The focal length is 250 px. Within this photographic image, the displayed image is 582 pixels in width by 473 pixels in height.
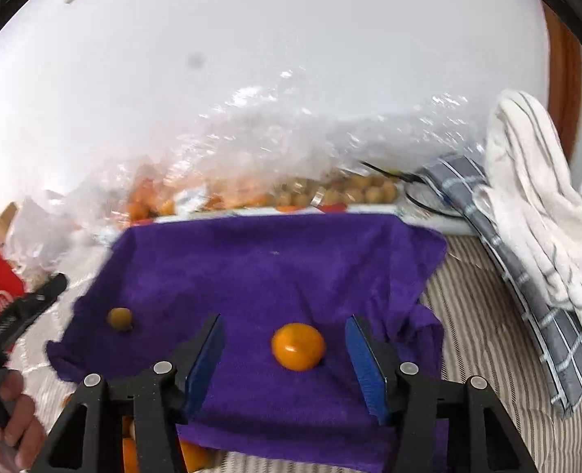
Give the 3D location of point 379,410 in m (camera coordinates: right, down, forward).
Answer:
(0.028, 0.054, 0.062)

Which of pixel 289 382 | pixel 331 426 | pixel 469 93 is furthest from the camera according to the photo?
pixel 469 93

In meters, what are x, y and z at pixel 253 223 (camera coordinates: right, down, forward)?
(-0.038, -0.013, 0.258)

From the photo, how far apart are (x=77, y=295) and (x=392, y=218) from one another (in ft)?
1.377

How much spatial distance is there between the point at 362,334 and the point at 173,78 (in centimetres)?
40.8

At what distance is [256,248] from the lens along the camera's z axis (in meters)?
0.262

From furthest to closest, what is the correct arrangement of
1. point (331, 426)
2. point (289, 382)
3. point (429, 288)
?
point (429, 288)
point (289, 382)
point (331, 426)

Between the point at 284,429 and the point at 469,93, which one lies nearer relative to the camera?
the point at 284,429

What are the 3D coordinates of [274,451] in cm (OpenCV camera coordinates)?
(-0.8, 11.3, 9.6)

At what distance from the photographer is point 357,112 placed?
273 millimetres

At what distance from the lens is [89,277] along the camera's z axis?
286mm

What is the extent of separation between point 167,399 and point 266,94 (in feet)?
1.043

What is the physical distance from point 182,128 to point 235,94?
0.104 m

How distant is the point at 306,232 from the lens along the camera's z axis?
24.8 cm

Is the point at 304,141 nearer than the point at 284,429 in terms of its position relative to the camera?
No

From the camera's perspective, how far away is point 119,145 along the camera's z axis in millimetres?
378

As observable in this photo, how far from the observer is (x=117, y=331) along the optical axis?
203 mm

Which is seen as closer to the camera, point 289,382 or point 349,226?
point 289,382

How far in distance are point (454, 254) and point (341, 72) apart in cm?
26.2

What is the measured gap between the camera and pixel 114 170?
34.3cm

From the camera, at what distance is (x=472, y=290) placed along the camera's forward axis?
0.626ft

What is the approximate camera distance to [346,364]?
158 millimetres

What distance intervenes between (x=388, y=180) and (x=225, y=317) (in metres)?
0.252
